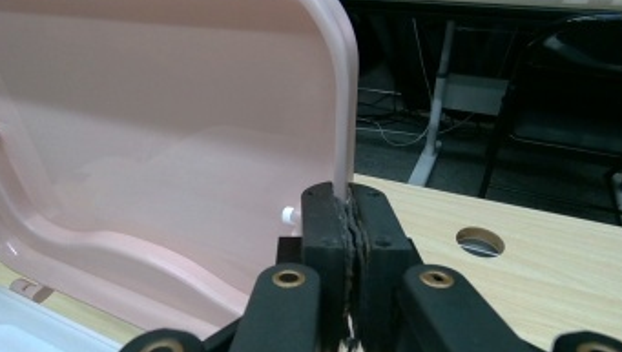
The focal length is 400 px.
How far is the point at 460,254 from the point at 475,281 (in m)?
0.039

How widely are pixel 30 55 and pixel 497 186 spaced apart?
1.695m

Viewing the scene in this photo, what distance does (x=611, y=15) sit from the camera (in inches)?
32.49

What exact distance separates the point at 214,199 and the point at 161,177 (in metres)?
0.028

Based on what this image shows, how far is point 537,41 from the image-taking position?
0.932 m

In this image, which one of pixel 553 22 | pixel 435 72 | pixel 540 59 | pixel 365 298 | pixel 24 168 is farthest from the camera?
pixel 435 72

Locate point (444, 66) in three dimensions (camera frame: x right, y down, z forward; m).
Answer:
(0.511, -0.420, 1.545)

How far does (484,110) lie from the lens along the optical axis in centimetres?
161.1

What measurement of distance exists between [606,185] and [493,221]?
1.525 metres

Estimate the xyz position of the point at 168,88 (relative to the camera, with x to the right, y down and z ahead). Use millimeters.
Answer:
(-53, -32, 147)

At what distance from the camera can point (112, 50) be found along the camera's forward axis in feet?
0.493

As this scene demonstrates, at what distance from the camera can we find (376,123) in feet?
7.004

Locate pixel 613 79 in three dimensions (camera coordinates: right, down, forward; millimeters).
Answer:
(757, -241, 1004)

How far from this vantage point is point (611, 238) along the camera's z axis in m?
0.434

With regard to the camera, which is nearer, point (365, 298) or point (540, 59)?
point (365, 298)

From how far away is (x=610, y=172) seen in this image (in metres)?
1.619

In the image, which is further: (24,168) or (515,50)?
(515,50)

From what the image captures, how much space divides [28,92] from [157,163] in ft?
0.240

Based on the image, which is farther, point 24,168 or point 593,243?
point 593,243

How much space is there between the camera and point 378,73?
2.218 meters

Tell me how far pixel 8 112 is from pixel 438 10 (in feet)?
3.200

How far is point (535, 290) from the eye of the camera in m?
0.372

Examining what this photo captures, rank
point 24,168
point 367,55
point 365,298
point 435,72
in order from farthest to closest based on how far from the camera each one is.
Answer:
1. point 367,55
2. point 435,72
3. point 24,168
4. point 365,298
